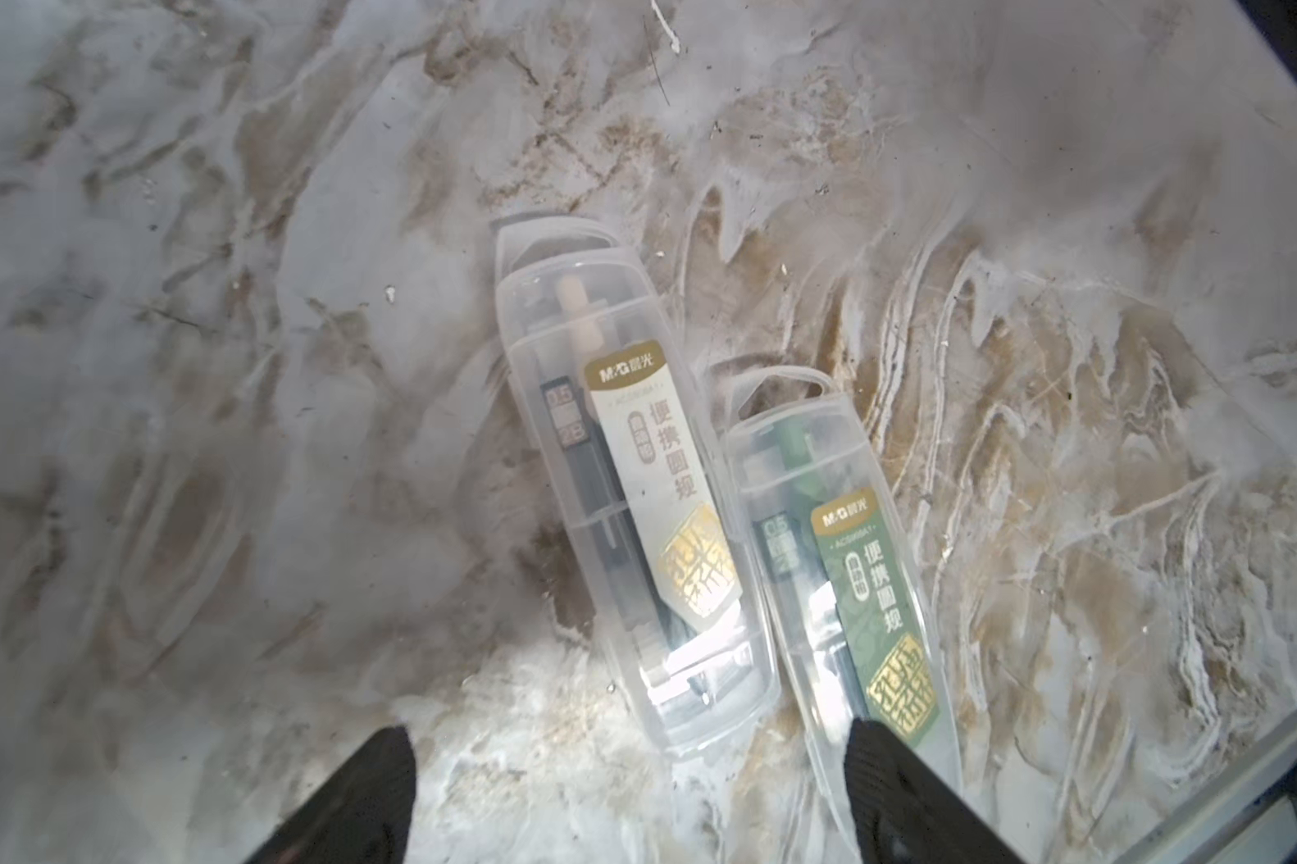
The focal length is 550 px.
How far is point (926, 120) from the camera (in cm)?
18.5
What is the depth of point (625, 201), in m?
0.162
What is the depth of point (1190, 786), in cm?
21.0
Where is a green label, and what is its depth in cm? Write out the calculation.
Location: (849, 521)
Edge pixels: (842, 496), (915, 742)
Apparent span = sqrt((915 - 842)^2 + (742 - 496)^2) = 257 px
Physical span: about 7.1 cm
Depth = focal length * physical span / apparent span = 550 * 7.1 / 257 = 15.2 cm
